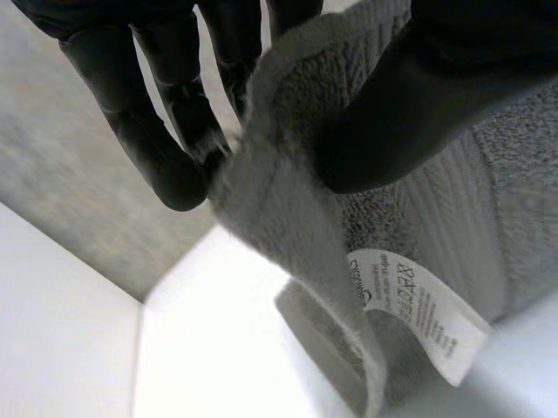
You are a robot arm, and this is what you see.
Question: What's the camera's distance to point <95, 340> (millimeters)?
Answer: 512

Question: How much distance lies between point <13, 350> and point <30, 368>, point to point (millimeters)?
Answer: 30

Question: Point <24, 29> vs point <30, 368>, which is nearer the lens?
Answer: point <30, 368>

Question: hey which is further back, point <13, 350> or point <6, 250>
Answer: point <6, 250>

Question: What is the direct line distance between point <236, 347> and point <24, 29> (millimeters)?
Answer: 608

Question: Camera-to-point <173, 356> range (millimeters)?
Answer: 474

